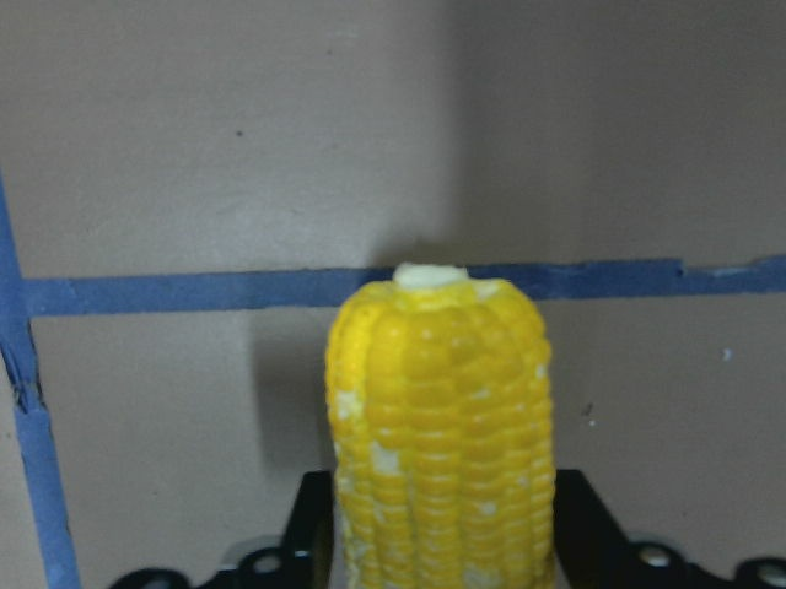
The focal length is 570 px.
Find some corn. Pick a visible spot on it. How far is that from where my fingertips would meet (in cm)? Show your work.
Where the fingertips would meet: at (440, 500), depth ≈ 16.0 cm
Corn: at (437, 355), depth ≈ 10.7 cm
Forward = object depth − fingertip depth = 10.7 − 16.0 = -5.3 cm
Right of the fingertips ≈ -0.4 cm
Down from the fingertips ≈ -4.7 cm
Distance = √(forward² + right² + down²) = √((-5.3)² + (-0.4)² + (-4.7)²) = 7.1 cm
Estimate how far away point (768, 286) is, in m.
0.149
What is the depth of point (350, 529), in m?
0.121
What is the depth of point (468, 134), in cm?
13.9
